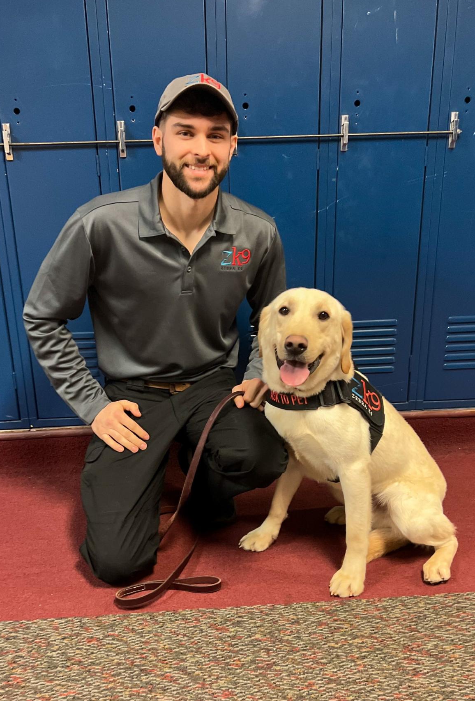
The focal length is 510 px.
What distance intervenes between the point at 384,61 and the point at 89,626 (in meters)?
2.52

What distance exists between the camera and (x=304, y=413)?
5.48ft

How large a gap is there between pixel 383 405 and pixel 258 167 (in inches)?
48.8

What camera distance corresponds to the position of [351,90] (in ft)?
7.54

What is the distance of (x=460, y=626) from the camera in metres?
1.55

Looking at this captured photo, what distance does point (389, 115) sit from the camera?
7.66ft

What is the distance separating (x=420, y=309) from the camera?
8.45 feet

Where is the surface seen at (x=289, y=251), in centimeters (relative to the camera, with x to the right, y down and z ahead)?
(25, -48, 247)

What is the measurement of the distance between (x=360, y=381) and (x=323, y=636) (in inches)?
31.8

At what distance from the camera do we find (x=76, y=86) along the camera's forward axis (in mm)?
2186

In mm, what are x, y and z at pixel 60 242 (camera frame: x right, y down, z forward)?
(-652, -399, 1859)

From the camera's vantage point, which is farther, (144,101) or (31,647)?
(144,101)

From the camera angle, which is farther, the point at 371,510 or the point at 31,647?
the point at 371,510

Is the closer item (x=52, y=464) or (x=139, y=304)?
(x=139, y=304)

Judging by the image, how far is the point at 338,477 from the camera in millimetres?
1749

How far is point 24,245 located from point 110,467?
116cm

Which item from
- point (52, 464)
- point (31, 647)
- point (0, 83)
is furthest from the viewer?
point (52, 464)

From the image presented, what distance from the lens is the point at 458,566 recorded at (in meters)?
1.82

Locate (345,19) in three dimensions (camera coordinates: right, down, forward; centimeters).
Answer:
(47, -145, 221)

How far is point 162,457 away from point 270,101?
1.63 metres

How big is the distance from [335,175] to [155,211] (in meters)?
0.96

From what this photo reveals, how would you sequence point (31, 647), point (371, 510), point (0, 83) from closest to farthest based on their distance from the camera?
point (31, 647) → point (371, 510) → point (0, 83)

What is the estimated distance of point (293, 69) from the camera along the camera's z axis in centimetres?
225
